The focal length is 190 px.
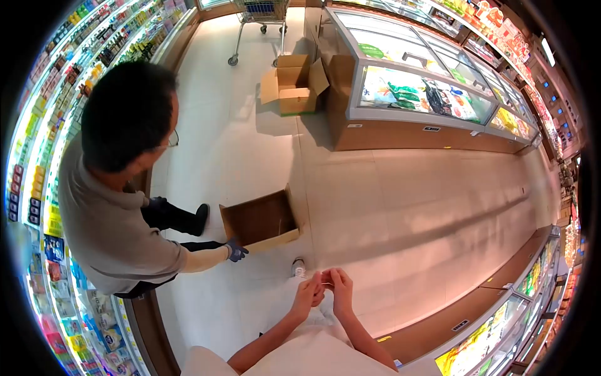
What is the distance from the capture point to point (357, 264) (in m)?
1.27

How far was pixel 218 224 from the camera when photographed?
128.9cm

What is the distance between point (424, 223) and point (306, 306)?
4.730 feet

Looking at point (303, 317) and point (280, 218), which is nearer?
point (303, 317)

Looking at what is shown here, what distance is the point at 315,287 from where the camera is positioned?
1.281 ft

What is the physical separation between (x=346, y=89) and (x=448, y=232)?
62.81 inches

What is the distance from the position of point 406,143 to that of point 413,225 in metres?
0.70

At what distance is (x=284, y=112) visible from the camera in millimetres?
1468

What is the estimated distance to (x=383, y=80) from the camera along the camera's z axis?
100.2cm

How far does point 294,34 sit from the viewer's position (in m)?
1.94

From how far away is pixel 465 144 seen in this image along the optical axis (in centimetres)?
133.9

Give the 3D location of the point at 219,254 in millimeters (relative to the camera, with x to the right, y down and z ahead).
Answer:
(-318, 249, 693)

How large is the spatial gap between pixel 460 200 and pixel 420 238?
636 mm

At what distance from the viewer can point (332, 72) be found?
1.36 m

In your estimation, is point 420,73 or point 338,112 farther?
point 338,112

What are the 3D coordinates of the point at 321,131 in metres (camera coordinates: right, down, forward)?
(0.180, -0.497, 1.519)

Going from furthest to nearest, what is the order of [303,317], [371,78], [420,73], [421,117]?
[421,117], [371,78], [420,73], [303,317]

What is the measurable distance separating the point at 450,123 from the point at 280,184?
1494 mm

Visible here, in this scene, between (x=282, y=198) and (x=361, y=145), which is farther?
(x=361, y=145)

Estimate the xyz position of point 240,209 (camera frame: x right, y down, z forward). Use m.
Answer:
(-0.354, 0.102, 1.121)

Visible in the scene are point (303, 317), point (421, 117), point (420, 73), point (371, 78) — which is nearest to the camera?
point (303, 317)

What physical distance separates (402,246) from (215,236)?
4.680ft

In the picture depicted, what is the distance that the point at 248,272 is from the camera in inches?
47.48
